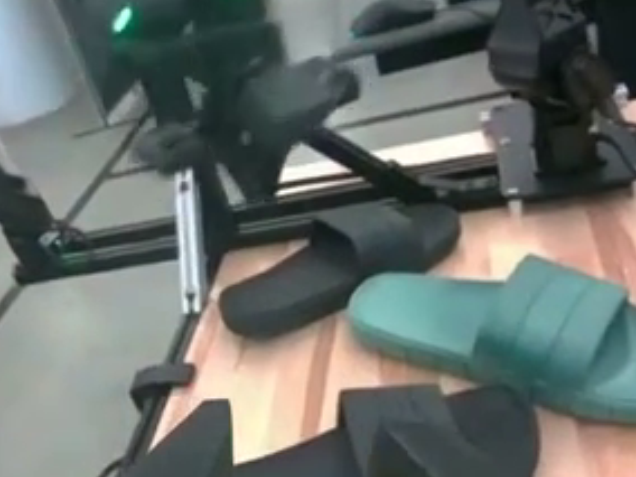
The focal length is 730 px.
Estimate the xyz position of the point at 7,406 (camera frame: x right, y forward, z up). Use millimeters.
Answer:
(-973, 2144, -524)

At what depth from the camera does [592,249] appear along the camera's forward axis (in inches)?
25.91

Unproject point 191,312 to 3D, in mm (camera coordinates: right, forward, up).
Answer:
(-131, 731, -76)

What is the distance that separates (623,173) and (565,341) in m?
0.278

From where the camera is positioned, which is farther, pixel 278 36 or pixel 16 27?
pixel 16 27

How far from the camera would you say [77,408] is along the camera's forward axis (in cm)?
205.2

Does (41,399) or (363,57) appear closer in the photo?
(363,57)

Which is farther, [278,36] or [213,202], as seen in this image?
[213,202]

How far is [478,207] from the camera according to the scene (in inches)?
29.84

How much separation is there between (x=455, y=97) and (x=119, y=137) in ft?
6.122

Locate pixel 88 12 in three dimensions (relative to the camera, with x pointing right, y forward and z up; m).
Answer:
(-0.151, 0.474, 0.148)

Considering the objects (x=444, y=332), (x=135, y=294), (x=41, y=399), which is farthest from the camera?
(x=135, y=294)

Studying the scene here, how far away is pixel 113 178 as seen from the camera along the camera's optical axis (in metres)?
3.607

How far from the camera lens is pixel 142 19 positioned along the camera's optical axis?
47.8cm

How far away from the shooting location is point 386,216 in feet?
2.272

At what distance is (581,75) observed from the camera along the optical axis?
665 millimetres

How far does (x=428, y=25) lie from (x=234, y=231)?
47.7 cm

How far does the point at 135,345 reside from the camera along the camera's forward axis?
2272mm

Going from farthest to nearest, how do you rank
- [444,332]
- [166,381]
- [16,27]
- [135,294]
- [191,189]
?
[16,27], [135,294], [191,189], [166,381], [444,332]

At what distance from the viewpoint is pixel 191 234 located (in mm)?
754

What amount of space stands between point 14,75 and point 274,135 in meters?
4.503

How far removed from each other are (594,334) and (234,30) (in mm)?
312

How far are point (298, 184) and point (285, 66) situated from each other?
0.355 metres
